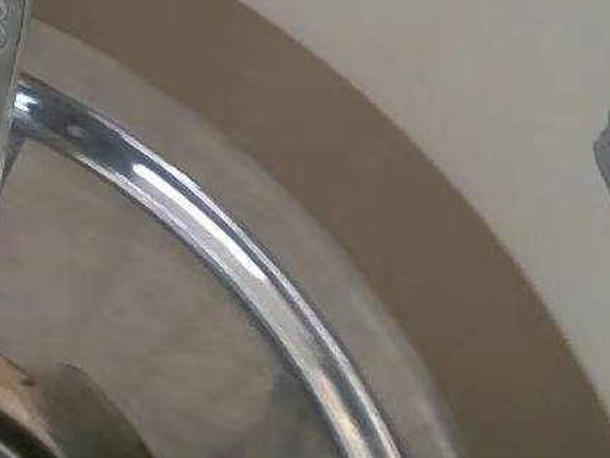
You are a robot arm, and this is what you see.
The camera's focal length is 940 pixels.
the shiny lid at (139, 305) distance from lens ... 16.2 cm
depth at the spot at pixel (197, 329) ... 16.4 cm
range the spot at pixel (49, 273) to the spot at pixel (45, 115) ... 2.9 cm
sensor-to-spot at pixel (86, 129) distance ... 16.4 cm
range the spot at pixel (30, 233) to the shiny lid at (139, 305) ... 2.3 cm
the spot at pixel (48, 83) depth estimate ... 16.3 cm
sensor-to-spot at pixel (96, 254) distance ... 16.1 cm
the spot at pixel (45, 115) depth (from camera) ... 16.3 cm
